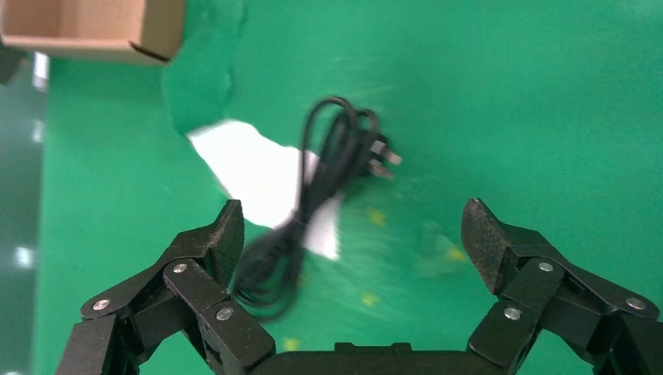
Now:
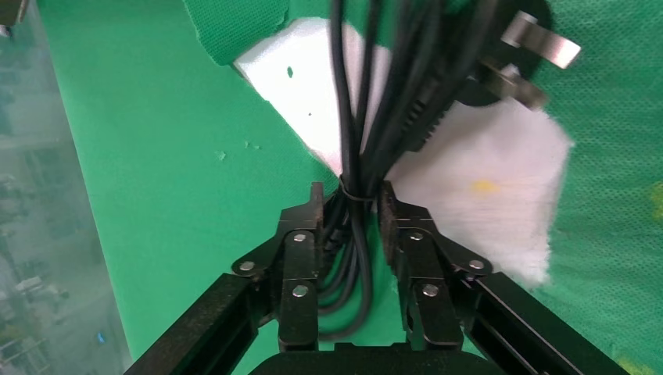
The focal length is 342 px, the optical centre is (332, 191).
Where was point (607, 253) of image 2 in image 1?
[364, 260]
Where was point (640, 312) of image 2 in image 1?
[380, 292]
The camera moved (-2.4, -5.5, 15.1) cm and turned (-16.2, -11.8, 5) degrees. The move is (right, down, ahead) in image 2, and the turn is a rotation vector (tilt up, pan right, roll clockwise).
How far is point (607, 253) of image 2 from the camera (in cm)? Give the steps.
Same point in image 1: (364, 260)
Lens distortion: small
With the camera's turn undone = (364, 260) rotated by (16.2, 11.8, -5) degrees = (439, 157)
Disparity in x = 439 - 607 = -168 px
Pixels from centre = 439 - 332 = 107 px
Depth = (focal length × move right - pixels from centre × move ahead) / disparity = (342 × (-2.4) - 107 × 15.1) / (-168) = (-820.8 - 1615.7) / (-168) = -2436.5 / (-168) = 14.5 cm
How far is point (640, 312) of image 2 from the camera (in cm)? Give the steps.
Same point in image 1: (380, 292)
Lens distortion: small
With the camera's turn undone = (380, 292) rotated by (16.2, 11.8, -5) degrees = (457, 187)
Disparity in x = 457 - 640 = -183 px
Pixels from centre = 457 - 332 = 125 px
Depth = (focal length × move right - pixels from centre × move ahead) / disparity = (342 × (-2.4) - 125 × 15.1) / (-183) = (-820.8 - 1887.5) / (-183) = -2708.3 / (-183) = 14.8 cm
